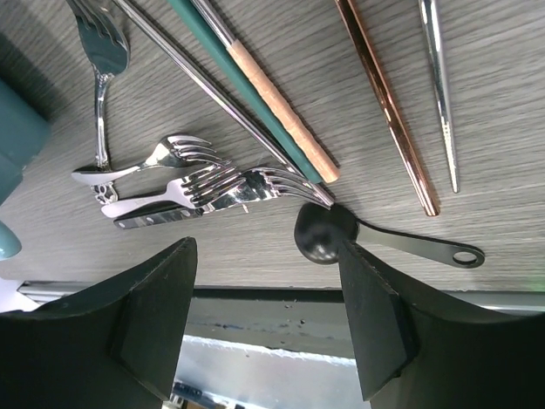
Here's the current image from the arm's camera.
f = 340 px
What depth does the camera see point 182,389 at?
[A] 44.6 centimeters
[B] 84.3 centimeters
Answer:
B
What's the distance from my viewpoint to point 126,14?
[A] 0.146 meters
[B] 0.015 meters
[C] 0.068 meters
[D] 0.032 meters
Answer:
A
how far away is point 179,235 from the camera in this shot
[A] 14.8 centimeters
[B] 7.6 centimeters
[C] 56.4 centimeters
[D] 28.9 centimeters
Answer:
D
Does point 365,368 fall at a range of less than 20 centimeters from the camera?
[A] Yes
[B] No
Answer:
A
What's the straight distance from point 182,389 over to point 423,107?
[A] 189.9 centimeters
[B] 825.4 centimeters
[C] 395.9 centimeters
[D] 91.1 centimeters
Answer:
D
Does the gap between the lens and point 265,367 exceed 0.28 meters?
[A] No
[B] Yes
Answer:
B
